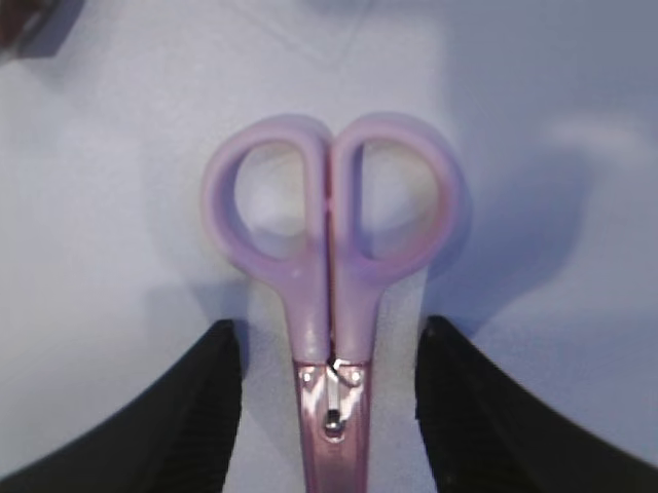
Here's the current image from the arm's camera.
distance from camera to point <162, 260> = 11.6 centimetres
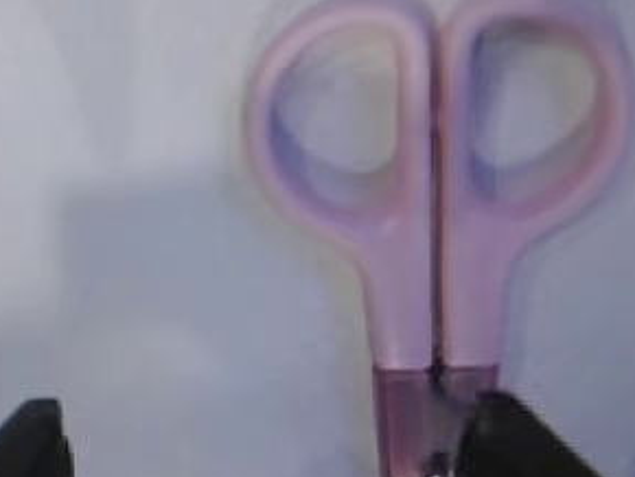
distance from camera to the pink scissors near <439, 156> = 15.4 centimetres
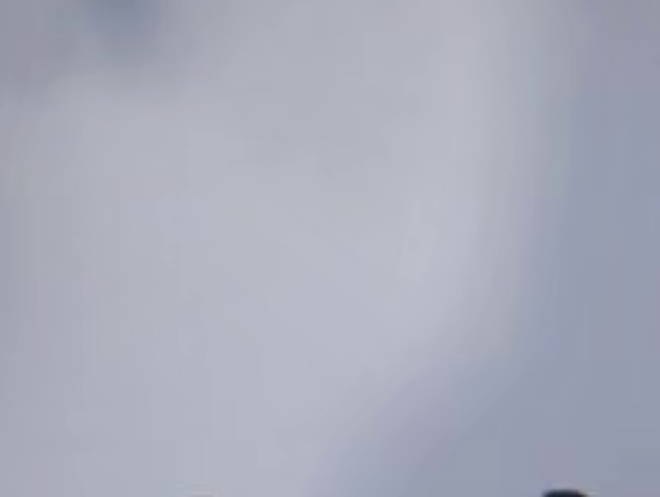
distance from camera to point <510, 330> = 25.4 centimetres
